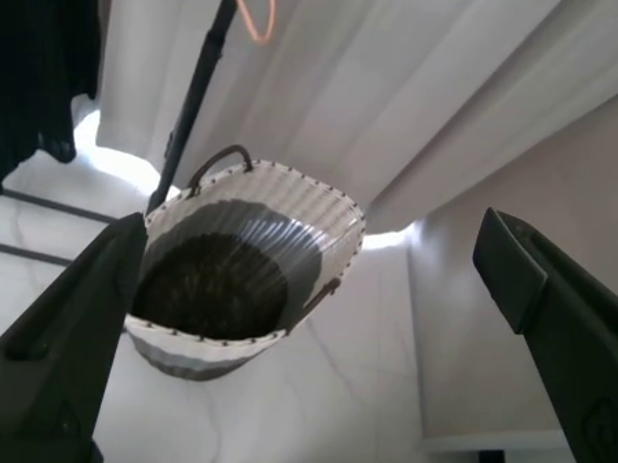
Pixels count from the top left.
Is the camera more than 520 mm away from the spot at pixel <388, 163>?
Yes.

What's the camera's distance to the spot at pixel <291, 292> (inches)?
42.1 in.

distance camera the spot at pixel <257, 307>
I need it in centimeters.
116.3 cm.

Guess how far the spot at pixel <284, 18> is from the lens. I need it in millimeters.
831 mm.

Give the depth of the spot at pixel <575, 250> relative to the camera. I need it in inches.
42.7 in.

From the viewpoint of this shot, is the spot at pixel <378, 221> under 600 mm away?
No.

